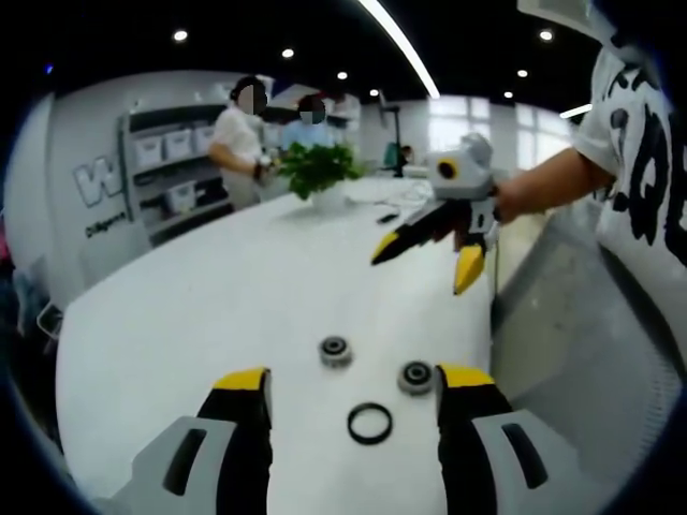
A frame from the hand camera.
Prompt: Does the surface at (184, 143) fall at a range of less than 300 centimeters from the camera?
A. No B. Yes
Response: B

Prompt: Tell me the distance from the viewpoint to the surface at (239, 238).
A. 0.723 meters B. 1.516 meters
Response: A

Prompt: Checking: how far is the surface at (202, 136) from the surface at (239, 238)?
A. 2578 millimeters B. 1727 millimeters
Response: B

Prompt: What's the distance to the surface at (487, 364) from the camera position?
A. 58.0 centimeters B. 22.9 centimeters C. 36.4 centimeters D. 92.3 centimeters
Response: B

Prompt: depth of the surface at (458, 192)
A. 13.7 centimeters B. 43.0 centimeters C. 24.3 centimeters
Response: C

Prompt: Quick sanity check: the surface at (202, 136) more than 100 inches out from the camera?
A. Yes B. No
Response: B

